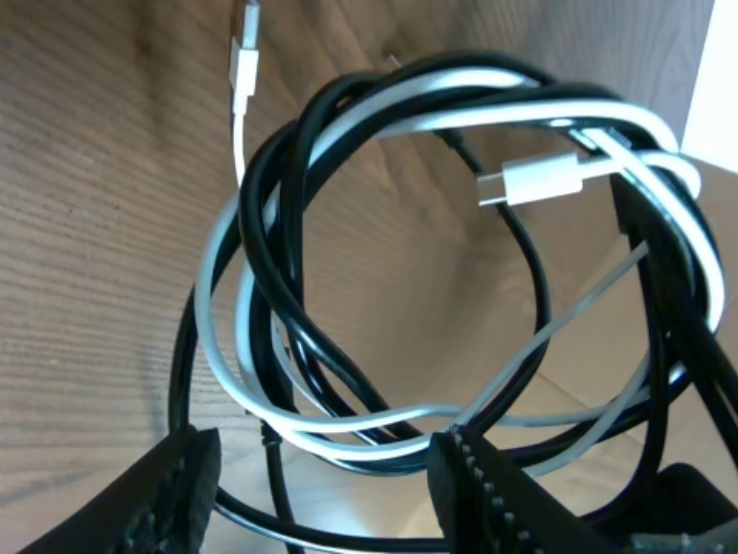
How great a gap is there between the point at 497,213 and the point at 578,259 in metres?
0.364

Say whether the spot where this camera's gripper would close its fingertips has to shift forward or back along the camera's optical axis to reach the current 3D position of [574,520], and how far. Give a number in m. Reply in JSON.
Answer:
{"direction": "back", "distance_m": 0.030}

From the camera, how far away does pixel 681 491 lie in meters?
0.171

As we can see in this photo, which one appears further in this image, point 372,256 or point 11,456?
point 372,256

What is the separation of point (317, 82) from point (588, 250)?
622 millimetres

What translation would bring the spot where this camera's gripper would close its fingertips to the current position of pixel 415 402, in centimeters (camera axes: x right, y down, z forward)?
(5.6, 9.6, 42.7)

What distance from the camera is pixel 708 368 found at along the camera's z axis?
0.128m

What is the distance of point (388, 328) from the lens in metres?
0.366

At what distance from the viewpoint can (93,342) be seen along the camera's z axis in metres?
0.176

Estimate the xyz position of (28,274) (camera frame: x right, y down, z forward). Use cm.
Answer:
(-10.4, -0.1, 14.4)

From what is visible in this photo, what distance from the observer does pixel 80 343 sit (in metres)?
0.172

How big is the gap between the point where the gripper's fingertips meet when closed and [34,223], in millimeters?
110

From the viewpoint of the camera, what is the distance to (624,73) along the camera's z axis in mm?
443

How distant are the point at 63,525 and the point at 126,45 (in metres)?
0.123

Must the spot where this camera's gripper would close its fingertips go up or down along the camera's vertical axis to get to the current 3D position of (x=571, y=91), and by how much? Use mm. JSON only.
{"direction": "up", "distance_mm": 76}

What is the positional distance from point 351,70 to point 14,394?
6.83 inches

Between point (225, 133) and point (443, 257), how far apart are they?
226 mm

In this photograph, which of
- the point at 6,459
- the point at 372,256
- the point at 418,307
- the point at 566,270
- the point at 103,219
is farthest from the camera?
the point at 566,270

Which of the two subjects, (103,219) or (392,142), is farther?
(392,142)

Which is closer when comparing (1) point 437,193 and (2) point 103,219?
(2) point 103,219

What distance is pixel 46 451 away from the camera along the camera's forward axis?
187 millimetres

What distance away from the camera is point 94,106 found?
0.437 feet

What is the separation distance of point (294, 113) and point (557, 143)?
0.914ft

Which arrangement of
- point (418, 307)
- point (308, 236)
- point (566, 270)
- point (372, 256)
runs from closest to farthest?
point (308, 236) → point (372, 256) → point (418, 307) → point (566, 270)

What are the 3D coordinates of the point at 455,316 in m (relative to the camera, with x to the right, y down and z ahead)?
(0.078, 0.036, 0.462)

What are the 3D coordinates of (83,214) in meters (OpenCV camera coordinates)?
(-0.088, -0.019, 0.148)

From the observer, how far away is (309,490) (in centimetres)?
43.2
